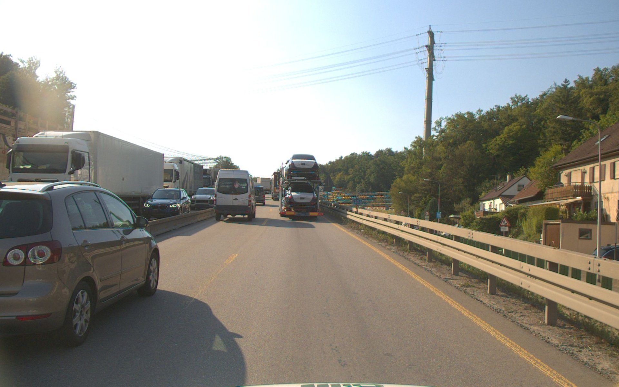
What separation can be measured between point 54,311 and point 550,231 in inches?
1503

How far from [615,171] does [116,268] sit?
40.7m

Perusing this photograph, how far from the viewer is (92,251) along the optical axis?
5365mm

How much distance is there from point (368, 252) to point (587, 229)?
91.4 ft

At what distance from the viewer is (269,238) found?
1736 cm

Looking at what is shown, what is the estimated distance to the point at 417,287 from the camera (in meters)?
8.56

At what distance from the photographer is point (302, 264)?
1106cm

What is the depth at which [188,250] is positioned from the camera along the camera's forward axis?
44.3 ft

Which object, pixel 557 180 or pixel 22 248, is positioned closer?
pixel 22 248

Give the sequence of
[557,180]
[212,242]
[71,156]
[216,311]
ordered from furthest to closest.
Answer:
1. [557,180]
2. [71,156]
3. [212,242]
4. [216,311]

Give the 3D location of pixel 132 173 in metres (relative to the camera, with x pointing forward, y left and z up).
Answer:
(29.31, 10.23, 0.87)

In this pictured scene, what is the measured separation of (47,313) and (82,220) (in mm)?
1132

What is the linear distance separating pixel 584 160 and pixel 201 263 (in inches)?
1580

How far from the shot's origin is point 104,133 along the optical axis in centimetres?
2456

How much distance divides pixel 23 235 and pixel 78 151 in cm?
1924

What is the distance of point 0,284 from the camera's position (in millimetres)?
3965

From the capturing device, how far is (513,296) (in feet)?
27.1

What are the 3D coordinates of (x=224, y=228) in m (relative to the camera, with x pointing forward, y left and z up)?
(21.68, 3.74, -1.52)

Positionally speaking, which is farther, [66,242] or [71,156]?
[71,156]

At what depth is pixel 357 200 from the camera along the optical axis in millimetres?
25126

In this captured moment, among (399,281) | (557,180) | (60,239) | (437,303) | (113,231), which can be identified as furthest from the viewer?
(557,180)

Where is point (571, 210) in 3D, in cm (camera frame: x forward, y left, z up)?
(4513, -2225, -163)
